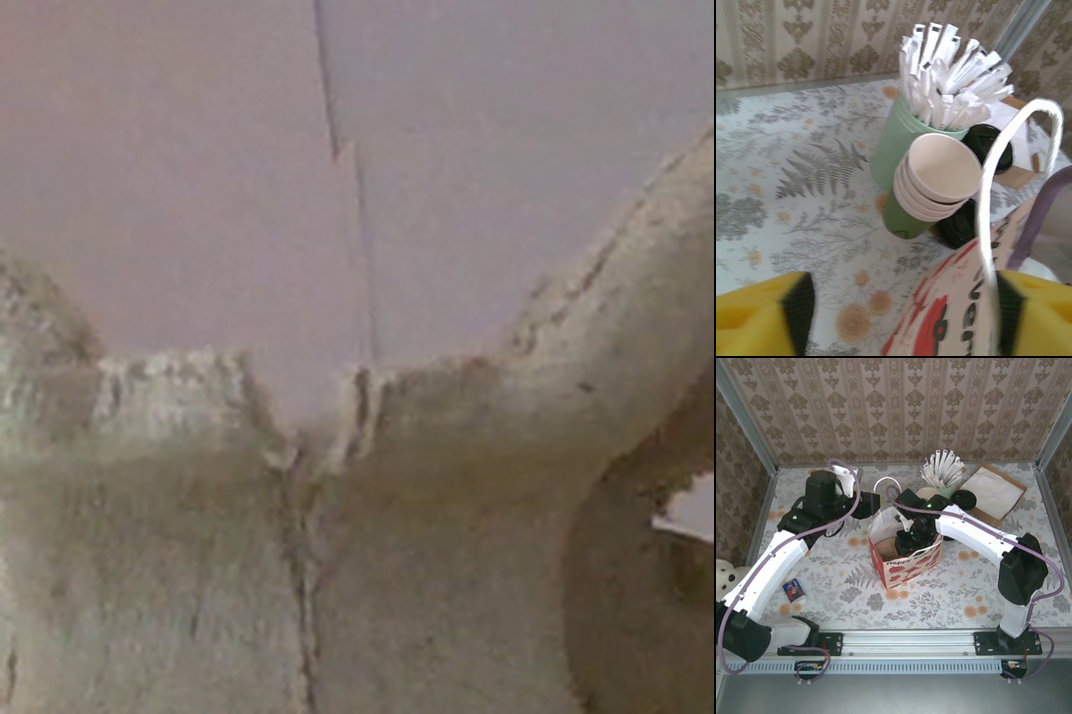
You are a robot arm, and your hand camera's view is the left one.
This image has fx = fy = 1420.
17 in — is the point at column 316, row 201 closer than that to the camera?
Yes.

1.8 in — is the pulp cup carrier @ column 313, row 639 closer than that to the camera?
No.

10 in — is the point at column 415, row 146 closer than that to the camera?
Yes.

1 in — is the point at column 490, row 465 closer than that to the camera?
No.

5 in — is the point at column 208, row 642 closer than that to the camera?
Yes.

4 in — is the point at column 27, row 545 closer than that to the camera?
Yes.

